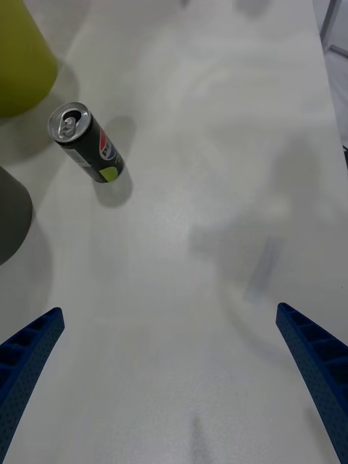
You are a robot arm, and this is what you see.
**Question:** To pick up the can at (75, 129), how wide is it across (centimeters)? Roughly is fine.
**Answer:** It measures about 5 cm.

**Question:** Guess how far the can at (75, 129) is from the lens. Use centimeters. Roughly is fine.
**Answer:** Roughly 31 cm from the viewpoint.

